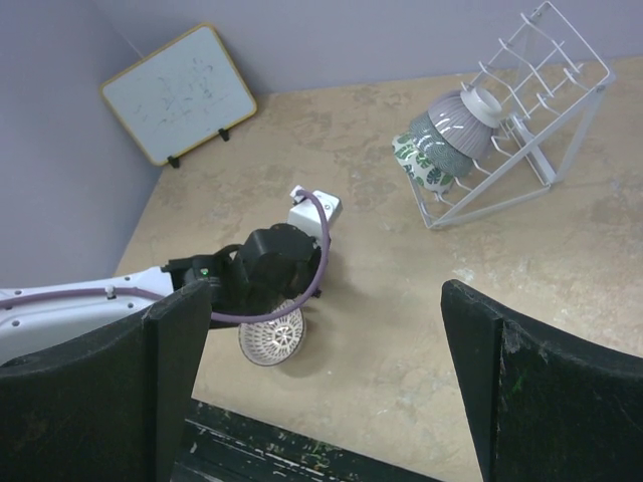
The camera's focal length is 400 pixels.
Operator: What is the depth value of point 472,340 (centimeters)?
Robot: 11.5cm
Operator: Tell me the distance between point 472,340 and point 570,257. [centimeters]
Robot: 53.0cm
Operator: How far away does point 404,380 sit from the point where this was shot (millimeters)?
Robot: 567mm
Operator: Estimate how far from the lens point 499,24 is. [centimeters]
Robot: 67.3cm
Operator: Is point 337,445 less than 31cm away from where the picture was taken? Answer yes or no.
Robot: no
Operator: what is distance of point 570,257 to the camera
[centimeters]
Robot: 55.3cm
